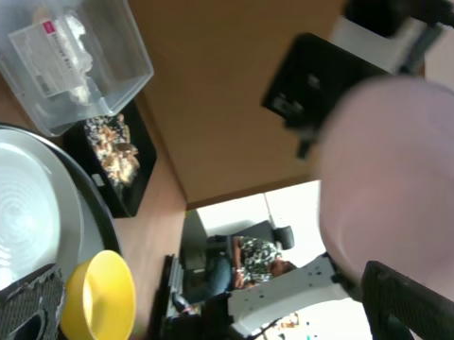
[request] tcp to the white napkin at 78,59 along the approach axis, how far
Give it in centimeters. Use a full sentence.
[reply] The fingertips would come level with the white napkin at 78,59 after a forward move of 32.5 centimeters.
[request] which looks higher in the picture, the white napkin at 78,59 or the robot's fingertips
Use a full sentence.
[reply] In the picture, the white napkin at 78,59 appears higher than the robot's fingertips.
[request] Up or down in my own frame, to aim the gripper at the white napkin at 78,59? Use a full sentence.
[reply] In the gripper frame, pointing straight at the white napkin at 78,59 requires the gripper to move up.
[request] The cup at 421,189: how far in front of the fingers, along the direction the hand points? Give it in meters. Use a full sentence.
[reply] Only counting the approach direction, the cup at 421,189 is forward of the fingertip plane by 0.028 meters.
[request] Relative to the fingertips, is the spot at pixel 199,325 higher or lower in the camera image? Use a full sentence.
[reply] The spot at pixel 199,325 is lower in the camera image.
